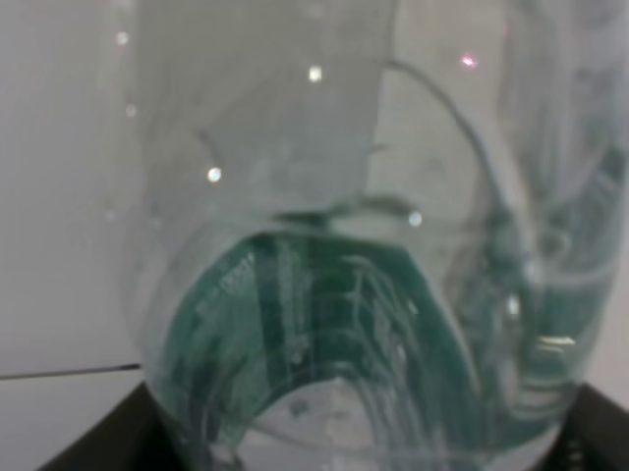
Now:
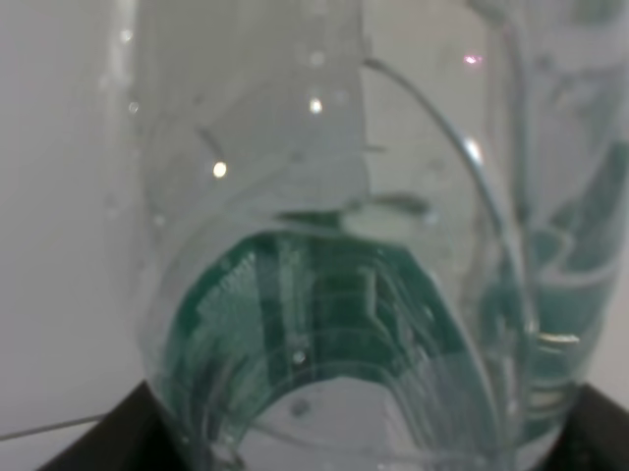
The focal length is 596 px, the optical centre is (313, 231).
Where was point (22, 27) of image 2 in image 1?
out of view
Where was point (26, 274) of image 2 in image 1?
out of view
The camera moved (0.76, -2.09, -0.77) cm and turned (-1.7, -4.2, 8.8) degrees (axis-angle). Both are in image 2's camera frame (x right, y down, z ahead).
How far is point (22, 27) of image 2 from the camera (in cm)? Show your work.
Match in image 1: out of view, so can't triangulate
Estimated depth ≈ 19.3 cm
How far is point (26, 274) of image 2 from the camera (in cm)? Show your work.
Match in image 1: out of view, so can't triangulate
Estimated depth ≈ 20.9 cm
